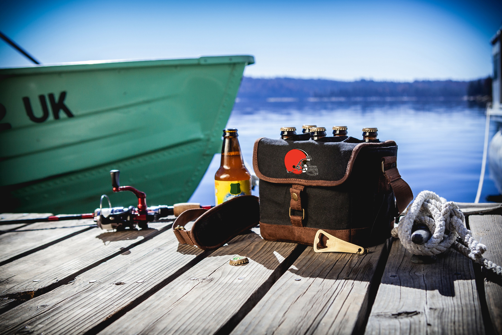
Could you estimate how far the black canvas bag at (328, 189) is from the camera (millimeters)?
Answer: 955 millimeters
Give your best guess for how wide the beer bottle at (231, 170) is. [millimeters]
Answer: 68 millimeters
Okay, and how long is the black canvas bag at (328, 189) (millimeters)?
Answer: 278 millimeters
Please tell me the depth of the beer bottle at (231, 170) as seen from the camera. [millimeters]
Answer: 1119 millimeters
